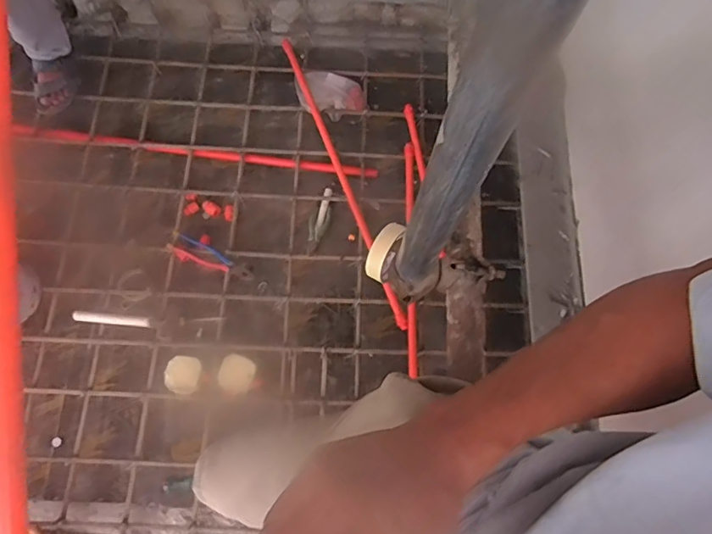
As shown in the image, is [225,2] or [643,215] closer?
[643,215]

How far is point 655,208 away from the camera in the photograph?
2.414ft

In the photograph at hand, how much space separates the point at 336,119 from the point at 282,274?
50.7 cm

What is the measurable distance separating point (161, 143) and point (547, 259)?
3.723 feet

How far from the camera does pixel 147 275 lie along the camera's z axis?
4.600ft

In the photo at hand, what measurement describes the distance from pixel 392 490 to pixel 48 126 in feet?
5.219

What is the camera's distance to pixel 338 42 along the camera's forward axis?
1.660 m

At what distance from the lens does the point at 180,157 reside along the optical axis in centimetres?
153.0

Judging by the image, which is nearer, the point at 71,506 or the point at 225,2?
the point at 71,506

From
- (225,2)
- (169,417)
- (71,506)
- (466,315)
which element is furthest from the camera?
(225,2)

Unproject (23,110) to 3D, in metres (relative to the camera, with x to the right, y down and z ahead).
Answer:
(-0.935, -0.440, 1.435)

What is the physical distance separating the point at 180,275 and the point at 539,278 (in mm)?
958

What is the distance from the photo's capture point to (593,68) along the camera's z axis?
2.464ft

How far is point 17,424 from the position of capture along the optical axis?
30.8 cm

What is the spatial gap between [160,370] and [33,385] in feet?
1.053

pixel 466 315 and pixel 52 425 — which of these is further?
pixel 52 425

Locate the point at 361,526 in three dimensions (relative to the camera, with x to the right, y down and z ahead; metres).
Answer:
(0.003, 0.141, 0.276)

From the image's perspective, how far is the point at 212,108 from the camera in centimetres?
153.2

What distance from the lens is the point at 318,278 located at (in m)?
1.429

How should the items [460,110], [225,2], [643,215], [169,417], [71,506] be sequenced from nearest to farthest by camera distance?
[460,110] < [643,215] < [71,506] < [169,417] < [225,2]

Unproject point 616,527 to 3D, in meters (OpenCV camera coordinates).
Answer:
(0.142, 0.142, 0.278)

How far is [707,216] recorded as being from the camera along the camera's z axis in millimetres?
668

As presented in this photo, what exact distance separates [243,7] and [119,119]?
0.520 m
